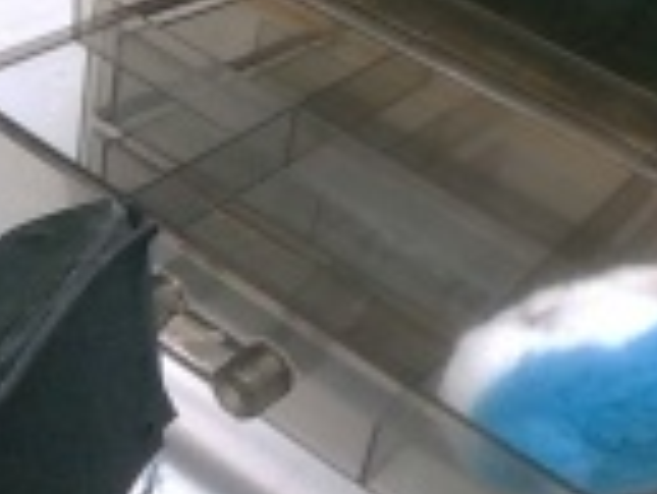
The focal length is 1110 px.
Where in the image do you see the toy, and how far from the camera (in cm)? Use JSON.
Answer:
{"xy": [649, 379], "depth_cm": 17.7}

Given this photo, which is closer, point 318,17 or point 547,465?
point 547,465

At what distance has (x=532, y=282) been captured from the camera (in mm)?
243

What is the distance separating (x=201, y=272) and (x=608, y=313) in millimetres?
73

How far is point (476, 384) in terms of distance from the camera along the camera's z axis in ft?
0.624

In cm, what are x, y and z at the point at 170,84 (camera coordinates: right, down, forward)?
(-3.8, -4.1, 28.7)

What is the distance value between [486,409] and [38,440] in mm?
116

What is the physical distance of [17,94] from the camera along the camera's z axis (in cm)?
29.2

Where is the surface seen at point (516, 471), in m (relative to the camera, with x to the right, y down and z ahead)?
(0.031, 0.036, 0.176)

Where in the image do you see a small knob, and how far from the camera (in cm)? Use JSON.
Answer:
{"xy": [241, 374], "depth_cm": 19.4}

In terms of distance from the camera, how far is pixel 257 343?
20.0 cm

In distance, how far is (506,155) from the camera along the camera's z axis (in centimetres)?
25.4

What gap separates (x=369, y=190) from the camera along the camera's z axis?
0.264 metres

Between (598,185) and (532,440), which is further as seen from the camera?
(598,185)

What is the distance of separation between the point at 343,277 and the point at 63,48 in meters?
0.096

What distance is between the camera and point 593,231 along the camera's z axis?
0.789 feet

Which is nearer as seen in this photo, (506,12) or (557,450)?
(557,450)

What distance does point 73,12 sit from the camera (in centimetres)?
29.7

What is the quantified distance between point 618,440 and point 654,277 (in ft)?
0.119
